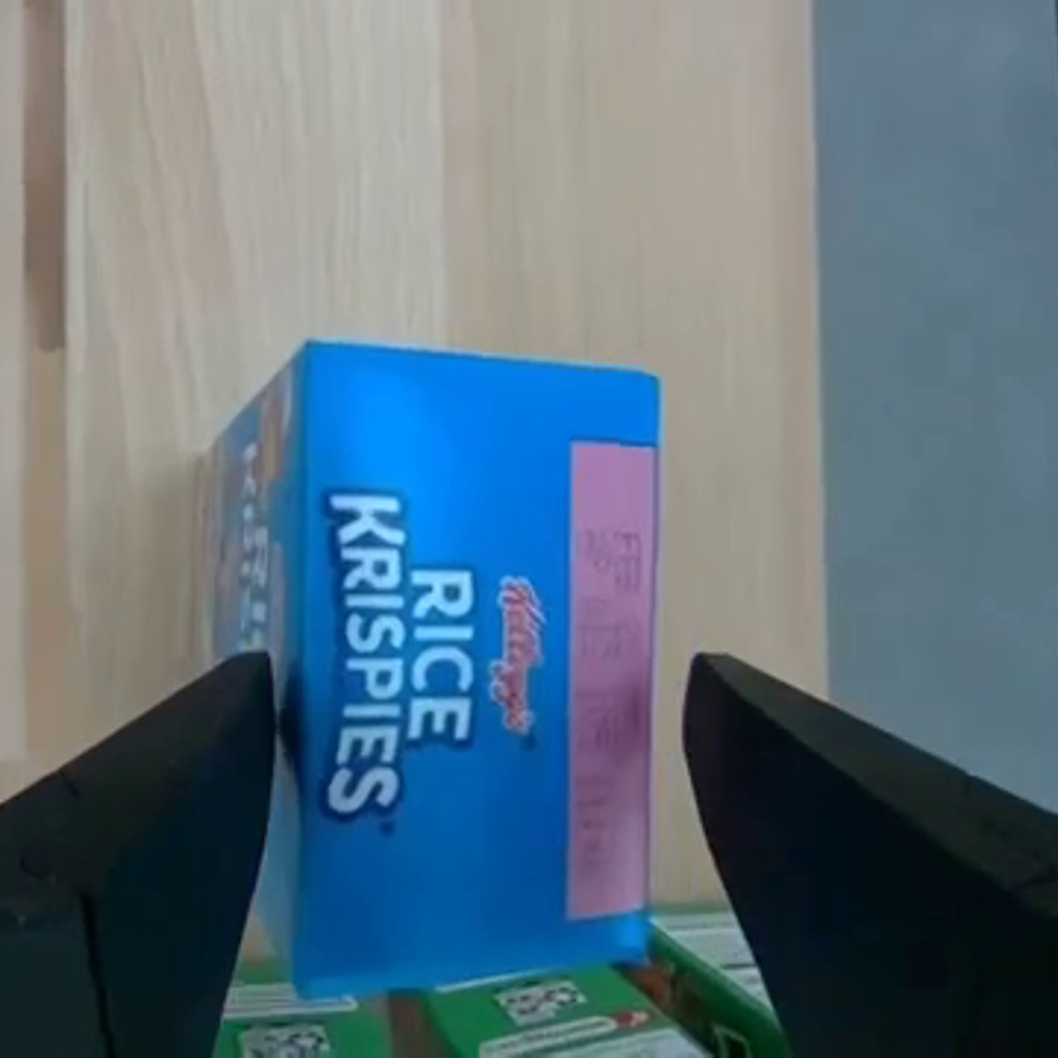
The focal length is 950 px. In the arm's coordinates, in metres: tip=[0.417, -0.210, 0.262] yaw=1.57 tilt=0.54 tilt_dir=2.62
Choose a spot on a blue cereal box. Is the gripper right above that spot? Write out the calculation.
Blue cereal box: at (433, 480)
Where the gripper would land: (488, 697)
Gap right in the picture ~ -0.008 m
Gap up in the picture ~ 0.024 m
Picture right, in the arm's axes = (cos(yaw), sin(yaw)) = (cos(1.57), sin(1.57)) = (0.001, 1.000)
Picture up, in the arm's axes = (-sin(yaw), cos(yaw)) = (-1.000, 0.001)
Move = gap right * picture right + gap up * picture up = -0.008 * (0.001, 1.000) + 0.024 * (-1.000, 0.001) = (-0.024, -0.008) m
New position = tip + move = (0.417, -0.210) + (-0.024, -0.008) = (0.393, -0.218) m
Distance to move = sqrt((-0.024)**2 + (-0.008)**2) = 0.025 m
Lined up (within 0.02 m)? 0.025 >= 0.02, so no
